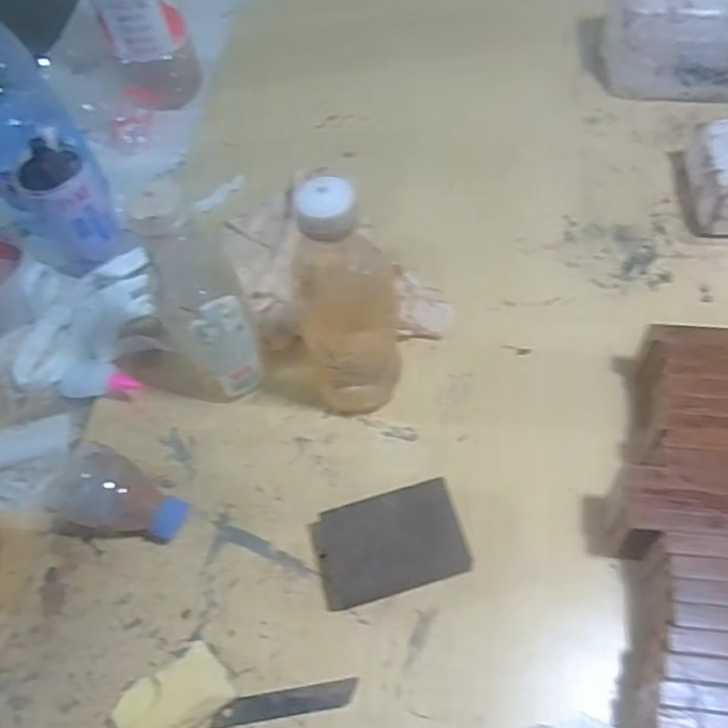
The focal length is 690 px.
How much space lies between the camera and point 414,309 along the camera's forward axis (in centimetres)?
61.8

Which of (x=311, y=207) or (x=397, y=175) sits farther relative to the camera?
(x=397, y=175)

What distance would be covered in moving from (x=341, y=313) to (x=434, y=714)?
27.9cm

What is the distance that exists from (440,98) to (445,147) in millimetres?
91

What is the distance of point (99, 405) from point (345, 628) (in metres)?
0.296

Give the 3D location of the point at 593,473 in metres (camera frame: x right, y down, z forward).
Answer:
(0.180, 0.087, 0.528)

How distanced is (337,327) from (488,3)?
2.195 feet

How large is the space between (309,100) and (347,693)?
64.9 cm

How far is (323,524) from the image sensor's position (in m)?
0.511

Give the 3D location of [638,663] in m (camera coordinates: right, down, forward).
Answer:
(0.183, 0.199, 0.440)

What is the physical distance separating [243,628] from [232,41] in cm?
77.2

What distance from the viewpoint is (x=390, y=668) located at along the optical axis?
467mm

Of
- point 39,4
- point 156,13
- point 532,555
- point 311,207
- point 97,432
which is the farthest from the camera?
point 39,4

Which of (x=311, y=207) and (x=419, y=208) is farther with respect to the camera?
(x=419, y=208)

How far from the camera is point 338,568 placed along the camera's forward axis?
49.5 centimetres

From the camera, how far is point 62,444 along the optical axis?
608 mm

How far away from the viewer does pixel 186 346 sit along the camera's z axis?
0.541 metres

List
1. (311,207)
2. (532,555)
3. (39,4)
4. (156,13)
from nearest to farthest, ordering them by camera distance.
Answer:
(311,207) → (532,555) → (156,13) → (39,4)

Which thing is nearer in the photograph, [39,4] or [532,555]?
[532,555]

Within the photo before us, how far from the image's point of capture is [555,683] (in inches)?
17.78

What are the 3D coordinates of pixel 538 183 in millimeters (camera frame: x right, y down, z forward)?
(180, -181, 711)

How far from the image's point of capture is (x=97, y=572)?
0.527 metres

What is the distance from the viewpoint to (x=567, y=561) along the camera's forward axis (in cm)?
49.7
